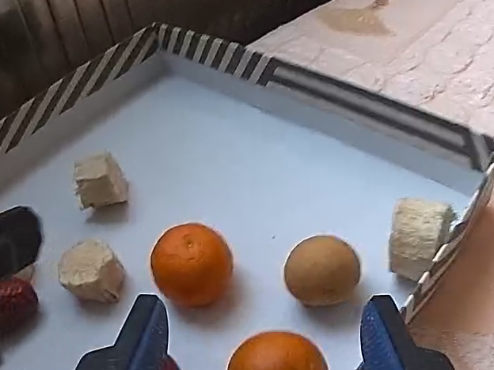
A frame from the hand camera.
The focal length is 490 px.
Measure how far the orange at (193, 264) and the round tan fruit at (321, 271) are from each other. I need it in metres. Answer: ~0.046 metres.
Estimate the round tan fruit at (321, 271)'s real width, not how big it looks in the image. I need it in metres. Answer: ~0.027 metres.
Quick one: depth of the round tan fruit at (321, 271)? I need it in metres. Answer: ~0.168 metres.
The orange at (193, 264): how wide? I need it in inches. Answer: ~1.2 inches.
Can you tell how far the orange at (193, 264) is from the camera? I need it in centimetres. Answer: ~17.4 centimetres.
